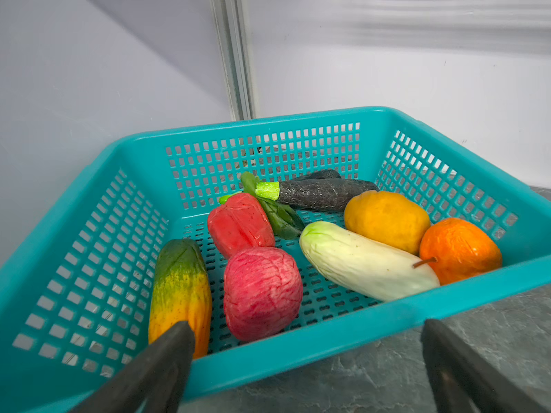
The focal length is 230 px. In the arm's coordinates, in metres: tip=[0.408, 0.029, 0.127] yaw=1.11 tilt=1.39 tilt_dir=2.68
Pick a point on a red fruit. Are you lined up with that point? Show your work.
Red fruit: pixel (262, 276)
Spot straight below the gripper: (300, 351)
Offset right in the picture ≈ -0.028 m
Offset up in the picture ≈ 0.064 m
Picture right, in the arm's axes = (cos(yaw), sin(yaw)) = (cos(1.11), sin(1.11)) = (0.445, 0.896)
Picture up, in the arm's axes = (-sin(yaw), cos(yaw)) = (-0.896, 0.445)
Move = offset right * picture right + offset up * picture up = -0.028 * (0.445, 0.896) + 0.064 * (-0.896, 0.445) = (-0.070, 0.003) m
New position = tip + move = (0.408, 0.029) + (-0.070, 0.003) = (0.338, 0.032) m
Distance to move = sqrt((-0.070)^2 + 0.003^2) = 0.070 m
Lined up (within 0.02 m)? 0.070 >= 0.02, so no
